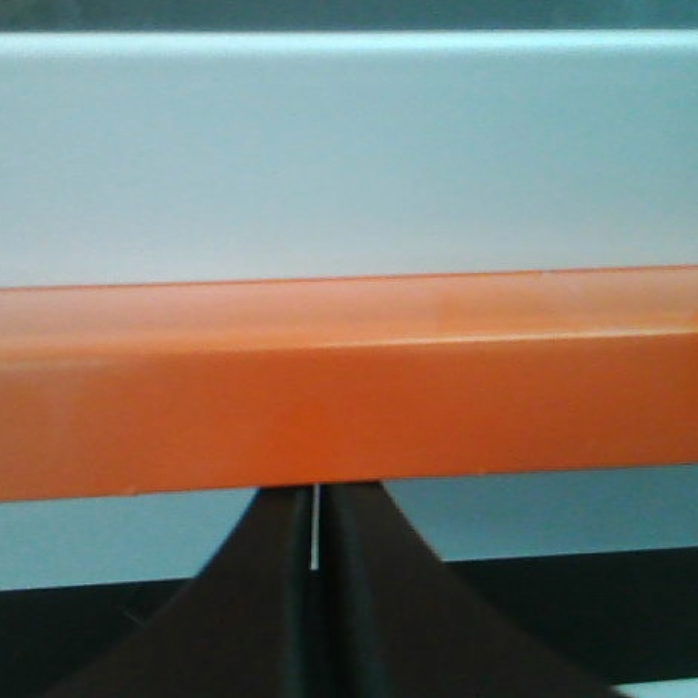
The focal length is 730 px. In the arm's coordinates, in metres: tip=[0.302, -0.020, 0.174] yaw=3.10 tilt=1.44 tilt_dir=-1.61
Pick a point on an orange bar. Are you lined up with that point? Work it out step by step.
Orange bar: pixel (334, 388)
Going straight down, the gripper lands at: (316, 492)
Gap right in the picture ≈ 0.001 m
Gap up in the picture ≈ -0.012 m, ignoring height (the point only appears above the landing spot because of the viewpoint)
Picture right, in the arm's axes = (cos(yaw), sin(yaw)) = (cos(3.10), sin(3.10)) = (-0.999, 0.042)
Picture up, in the arm's axes = (-sin(yaw), cos(yaw)) = (-0.042, -0.999)
Move = gap right × picture right + gap up × picture up = 0.001 × (-0.999, 0.042) + (-0.012) × (-0.042, -0.999) = (0.000, 0.012) m
Target = tip + move = (0.302, -0.020) + (0.000, 0.012) = (0.302, -0.008) m
Length of the move = √(0.000² + 0.012²) = 0.012 m
Lined up (within 0.02 m)? 0.012 < 0.02, so yes
